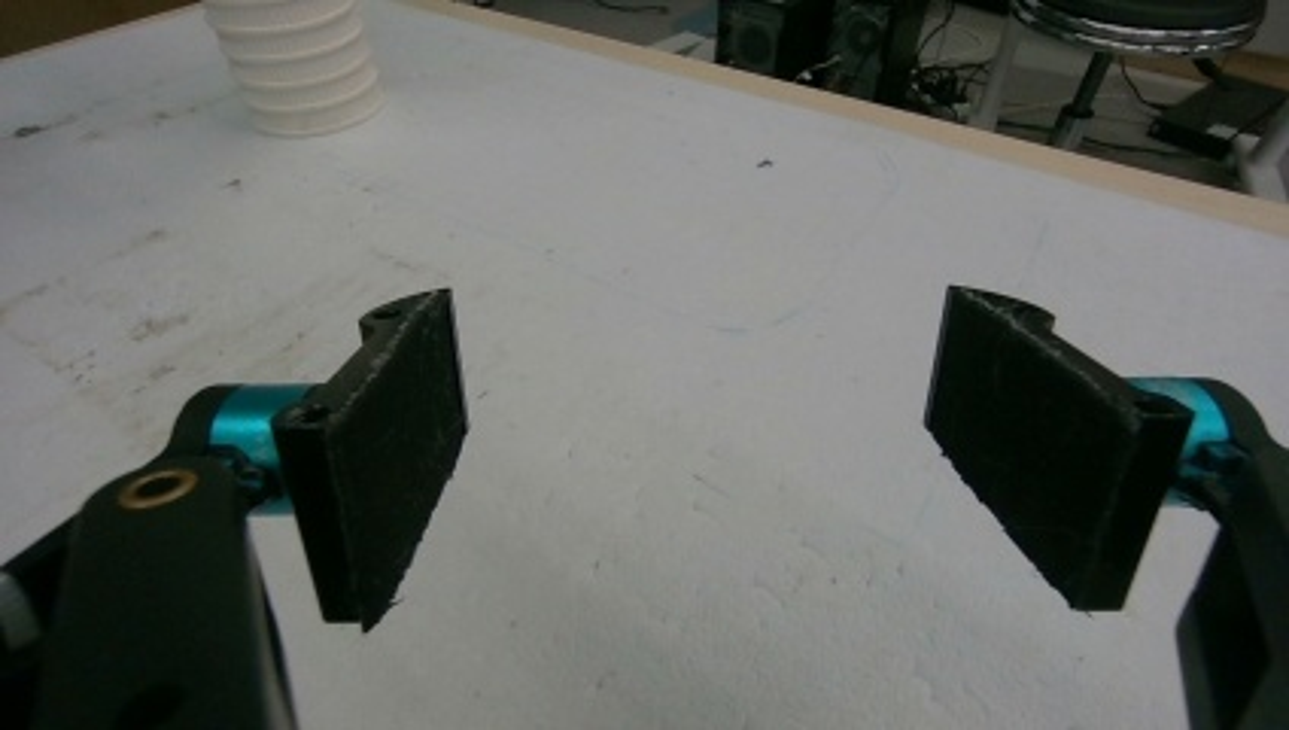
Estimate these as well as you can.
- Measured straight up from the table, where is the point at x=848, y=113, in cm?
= 0.0
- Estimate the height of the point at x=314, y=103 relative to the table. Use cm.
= 1.9
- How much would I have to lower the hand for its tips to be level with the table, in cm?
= 9.2
